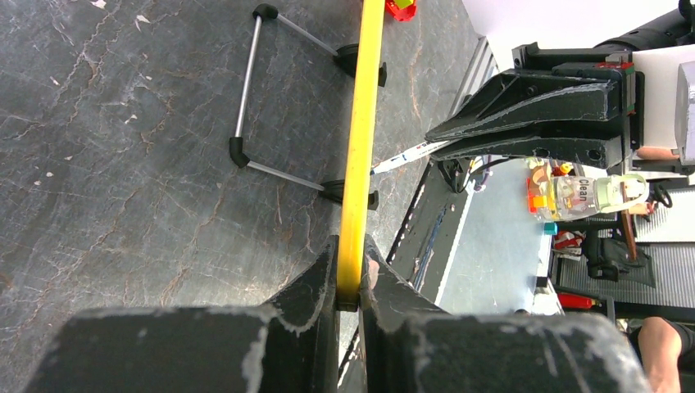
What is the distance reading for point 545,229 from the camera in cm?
96.2

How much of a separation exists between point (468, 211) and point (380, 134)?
254mm

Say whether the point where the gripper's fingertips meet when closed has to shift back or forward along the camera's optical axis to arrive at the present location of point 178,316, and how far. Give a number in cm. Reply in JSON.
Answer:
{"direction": "back", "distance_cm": 11.5}

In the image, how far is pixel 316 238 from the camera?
35.0 centimetres

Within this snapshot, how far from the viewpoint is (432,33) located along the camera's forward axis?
22.82 inches

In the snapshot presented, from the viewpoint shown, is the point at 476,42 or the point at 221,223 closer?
the point at 221,223

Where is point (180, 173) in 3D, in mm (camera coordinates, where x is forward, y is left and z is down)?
(257, 126, -18)

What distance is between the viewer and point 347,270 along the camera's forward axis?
0.327 ft

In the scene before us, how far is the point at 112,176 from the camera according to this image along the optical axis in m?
0.225

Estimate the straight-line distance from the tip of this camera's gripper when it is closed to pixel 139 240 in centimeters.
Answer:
16.3

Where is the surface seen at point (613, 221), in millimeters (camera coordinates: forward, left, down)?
(3507, -2601, 234)

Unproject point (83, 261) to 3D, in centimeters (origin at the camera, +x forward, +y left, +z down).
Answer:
(21.0, 16.2, 3.8)

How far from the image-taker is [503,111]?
0.815ft

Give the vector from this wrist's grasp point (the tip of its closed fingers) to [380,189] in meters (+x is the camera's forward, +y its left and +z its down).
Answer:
(0.285, -0.036, -0.029)

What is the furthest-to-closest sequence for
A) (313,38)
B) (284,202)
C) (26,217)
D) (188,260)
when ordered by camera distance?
(313,38), (284,202), (188,260), (26,217)

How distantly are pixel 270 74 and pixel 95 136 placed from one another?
156mm

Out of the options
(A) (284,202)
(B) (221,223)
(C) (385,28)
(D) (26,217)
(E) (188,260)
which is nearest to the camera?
(D) (26,217)

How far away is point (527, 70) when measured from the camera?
0.269 metres

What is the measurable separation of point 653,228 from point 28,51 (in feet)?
17.292

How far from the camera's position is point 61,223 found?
0.669ft

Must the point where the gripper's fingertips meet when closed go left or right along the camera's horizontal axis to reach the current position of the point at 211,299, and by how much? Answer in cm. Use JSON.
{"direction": "left", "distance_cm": 10.5}

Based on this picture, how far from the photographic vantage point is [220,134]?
0.283 m

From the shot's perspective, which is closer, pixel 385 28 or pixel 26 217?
pixel 26 217

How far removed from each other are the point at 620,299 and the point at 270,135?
476.1cm

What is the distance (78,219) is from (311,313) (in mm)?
209

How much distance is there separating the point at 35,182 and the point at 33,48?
3.07 inches

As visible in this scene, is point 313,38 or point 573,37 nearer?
point 313,38
